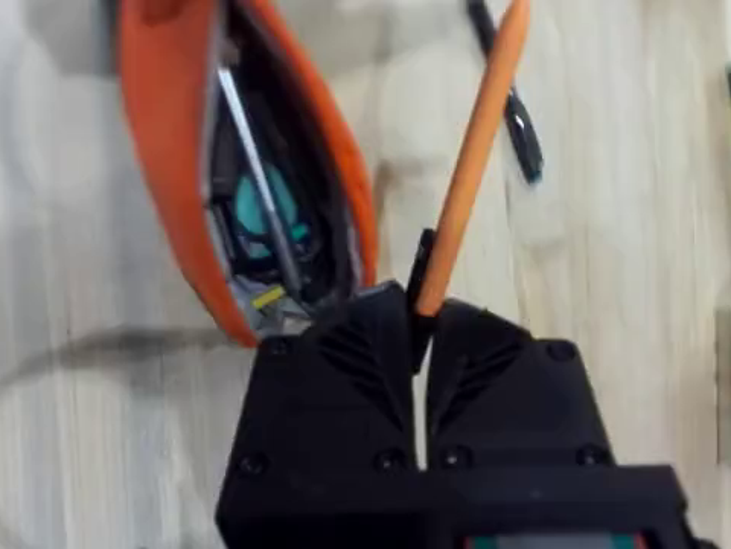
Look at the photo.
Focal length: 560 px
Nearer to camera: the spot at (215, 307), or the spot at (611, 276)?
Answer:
I'd say the spot at (215, 307).
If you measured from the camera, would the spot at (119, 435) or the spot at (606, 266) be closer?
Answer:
the spot at (119, 435)
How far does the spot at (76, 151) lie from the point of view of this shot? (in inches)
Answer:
Looks like 12.3 inches.
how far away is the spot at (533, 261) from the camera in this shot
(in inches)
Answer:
15.3 inches or so.
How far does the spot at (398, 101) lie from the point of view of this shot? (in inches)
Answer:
14.2 inches or so.
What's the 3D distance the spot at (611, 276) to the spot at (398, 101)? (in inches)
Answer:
~8.1 inches
